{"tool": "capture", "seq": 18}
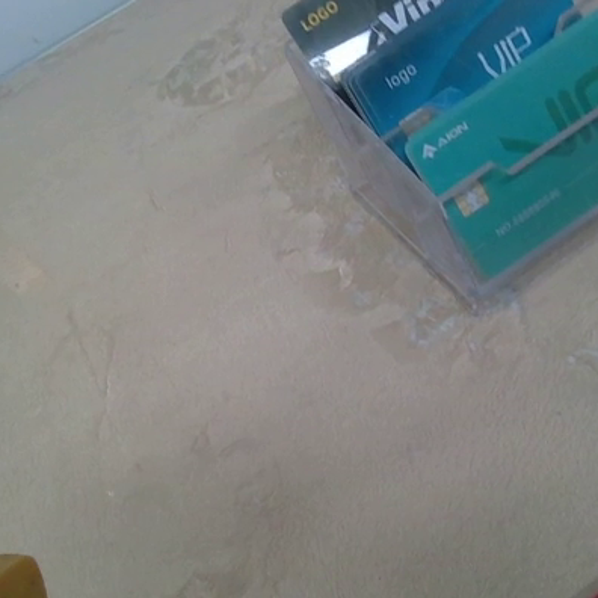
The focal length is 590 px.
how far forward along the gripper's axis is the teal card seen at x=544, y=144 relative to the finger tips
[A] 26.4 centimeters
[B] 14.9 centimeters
B
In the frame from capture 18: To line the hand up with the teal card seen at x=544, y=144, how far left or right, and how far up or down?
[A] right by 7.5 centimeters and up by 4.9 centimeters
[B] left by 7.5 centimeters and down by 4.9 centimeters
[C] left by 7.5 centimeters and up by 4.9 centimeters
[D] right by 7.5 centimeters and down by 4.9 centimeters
A
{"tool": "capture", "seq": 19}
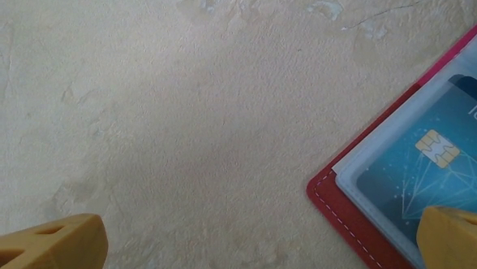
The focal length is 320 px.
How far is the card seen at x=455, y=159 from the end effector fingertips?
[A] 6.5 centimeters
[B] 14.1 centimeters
A
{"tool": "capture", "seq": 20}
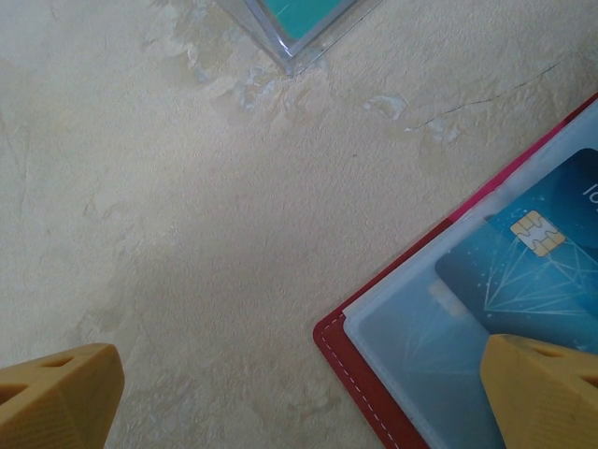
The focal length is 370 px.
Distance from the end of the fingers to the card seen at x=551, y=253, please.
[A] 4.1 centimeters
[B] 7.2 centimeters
B
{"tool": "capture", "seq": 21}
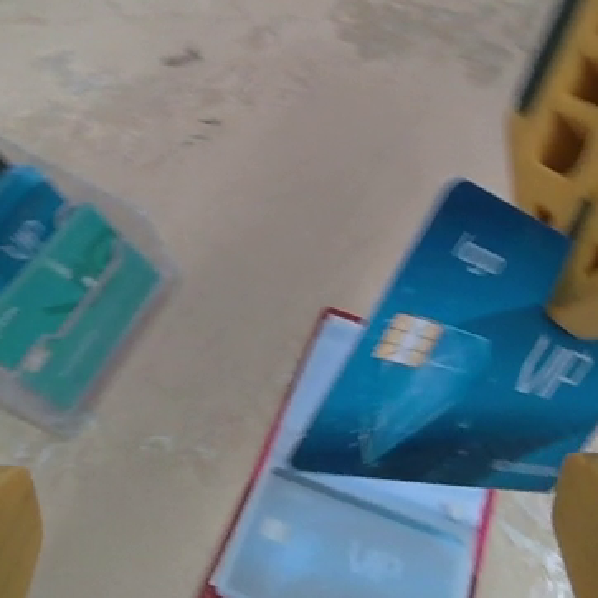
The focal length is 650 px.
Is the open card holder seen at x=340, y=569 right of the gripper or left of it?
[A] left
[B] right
B
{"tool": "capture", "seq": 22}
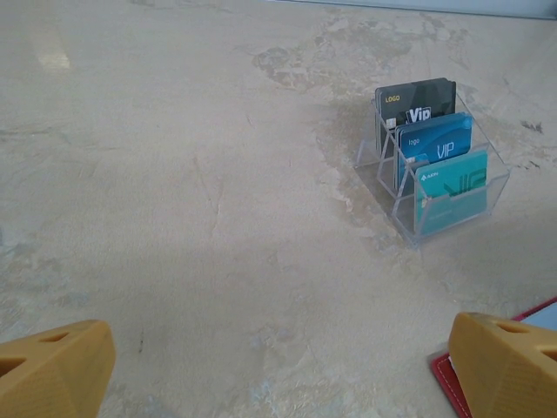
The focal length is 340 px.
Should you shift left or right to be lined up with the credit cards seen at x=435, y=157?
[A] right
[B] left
A
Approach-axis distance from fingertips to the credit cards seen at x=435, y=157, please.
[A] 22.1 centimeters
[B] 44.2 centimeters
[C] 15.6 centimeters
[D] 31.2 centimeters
A
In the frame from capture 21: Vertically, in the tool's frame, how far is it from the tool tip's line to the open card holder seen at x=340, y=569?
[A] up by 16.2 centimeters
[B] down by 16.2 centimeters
B
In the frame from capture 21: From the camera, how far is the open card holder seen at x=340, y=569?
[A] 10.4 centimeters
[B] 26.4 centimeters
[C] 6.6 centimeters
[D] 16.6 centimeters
B
